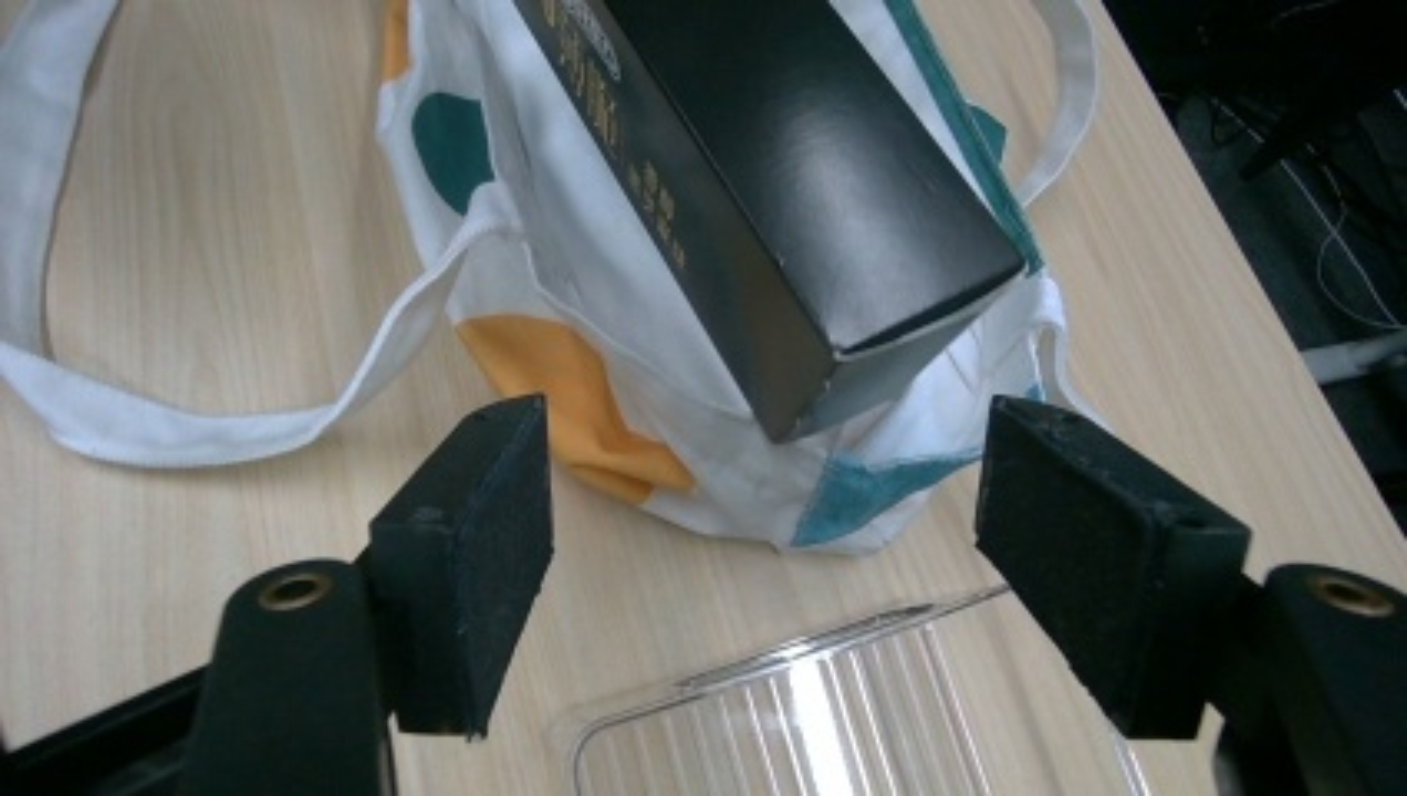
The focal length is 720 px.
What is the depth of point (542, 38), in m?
0.194
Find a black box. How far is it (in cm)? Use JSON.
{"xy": [837, 250], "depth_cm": 13.7}
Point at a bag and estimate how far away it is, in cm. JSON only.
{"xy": [549, 283], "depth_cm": 20.9}
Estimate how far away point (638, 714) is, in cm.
24.5
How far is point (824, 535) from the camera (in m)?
0.197
